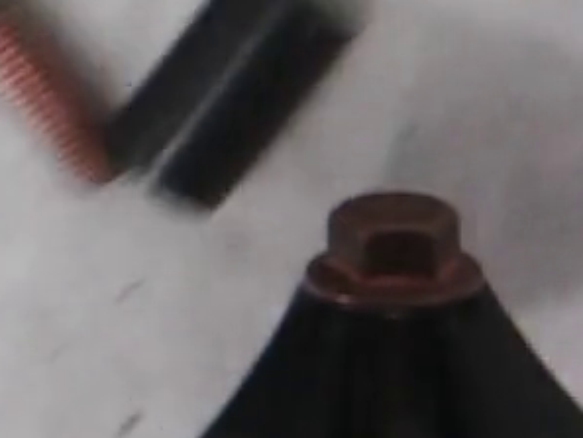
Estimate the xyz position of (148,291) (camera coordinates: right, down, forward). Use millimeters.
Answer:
(-24, 12, 174)

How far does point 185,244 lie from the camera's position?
170 mm

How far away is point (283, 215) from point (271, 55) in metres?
0.03

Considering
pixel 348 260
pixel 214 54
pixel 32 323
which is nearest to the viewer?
pixel 348 260

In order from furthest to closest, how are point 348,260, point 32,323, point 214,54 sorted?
point 32,323
point 214,54
point 348,260

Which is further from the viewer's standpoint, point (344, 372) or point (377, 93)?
point (377, 93)

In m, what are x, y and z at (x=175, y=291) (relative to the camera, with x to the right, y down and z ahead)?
(-0.020, 0.012, 0.173)

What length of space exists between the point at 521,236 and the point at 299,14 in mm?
54

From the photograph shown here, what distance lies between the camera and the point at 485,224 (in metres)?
0.16

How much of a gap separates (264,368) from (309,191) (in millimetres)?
71

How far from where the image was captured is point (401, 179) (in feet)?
0.53

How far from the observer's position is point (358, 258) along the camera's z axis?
108 mm

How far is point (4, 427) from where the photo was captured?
0.18 metres

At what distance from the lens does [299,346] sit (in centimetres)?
9.9

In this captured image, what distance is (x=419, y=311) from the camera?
103 millimetres

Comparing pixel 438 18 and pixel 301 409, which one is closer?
pixel 301 409

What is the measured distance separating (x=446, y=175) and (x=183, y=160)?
4.3cm

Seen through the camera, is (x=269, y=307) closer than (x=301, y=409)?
No

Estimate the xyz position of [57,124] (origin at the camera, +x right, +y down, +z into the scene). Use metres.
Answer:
(-0.037, -0.015, 0.157)

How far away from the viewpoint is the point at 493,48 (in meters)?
0.15

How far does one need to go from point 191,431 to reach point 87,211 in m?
0.04

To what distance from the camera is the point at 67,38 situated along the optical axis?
16.3 cm
